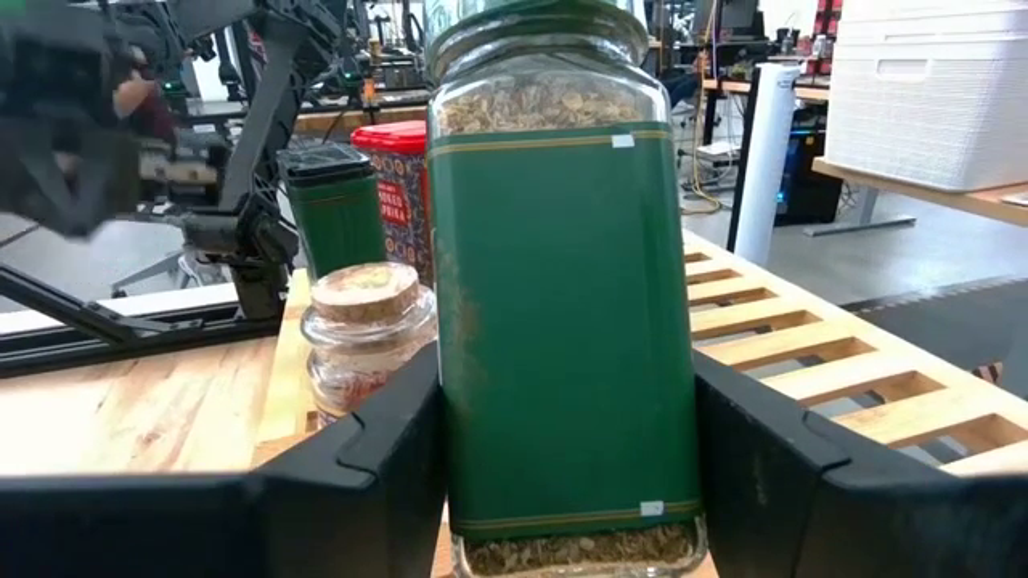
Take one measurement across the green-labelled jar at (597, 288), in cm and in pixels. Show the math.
Real span ~ 4.0 cm
Edge pixels: (438, 300), (683, 282)
Apparent span = sqrt((683 - 438)**2 + (300 - 282)**2) = 246 px
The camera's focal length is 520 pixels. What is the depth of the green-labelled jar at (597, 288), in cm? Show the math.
Distance = focal length * real span / apparent span = 520 * 4.0 / 246 = 8.5 cm
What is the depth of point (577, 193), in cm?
8.4
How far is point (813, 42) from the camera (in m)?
2.900
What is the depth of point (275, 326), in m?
0.590
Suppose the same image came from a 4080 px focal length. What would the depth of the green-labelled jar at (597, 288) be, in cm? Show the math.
Distance = focal length * real span / apparent span = 4080 * 4.0 / 246 = 66.3 cm
